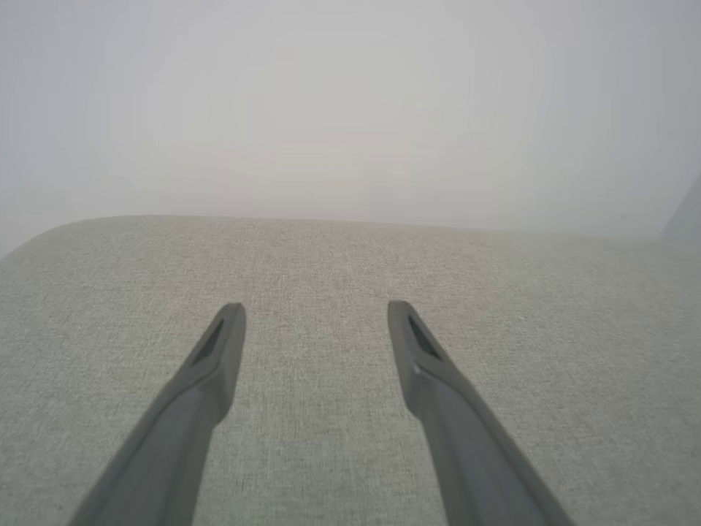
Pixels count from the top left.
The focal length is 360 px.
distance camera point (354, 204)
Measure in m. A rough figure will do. 0.61m.
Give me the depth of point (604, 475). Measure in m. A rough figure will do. 0.18m.
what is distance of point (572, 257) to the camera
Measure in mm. 371mm.
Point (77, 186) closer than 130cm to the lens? Yes.
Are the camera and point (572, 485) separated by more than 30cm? No.
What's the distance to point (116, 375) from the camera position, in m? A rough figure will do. 0.20m.
